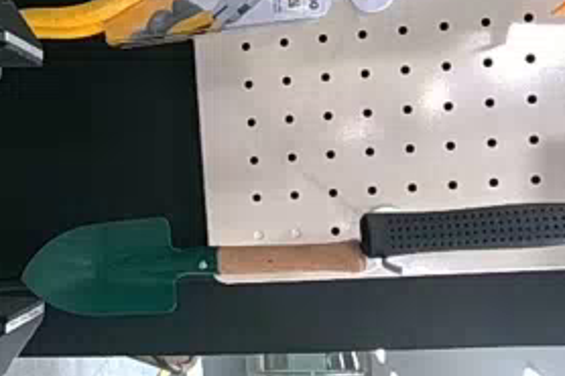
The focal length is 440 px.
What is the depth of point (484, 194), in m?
0.321
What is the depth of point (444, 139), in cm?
32.2
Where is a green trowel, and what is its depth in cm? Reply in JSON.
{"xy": [112, 267], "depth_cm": 28.4}
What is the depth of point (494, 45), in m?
0.315
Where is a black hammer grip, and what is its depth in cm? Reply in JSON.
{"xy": [496, 230], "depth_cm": 23.3}
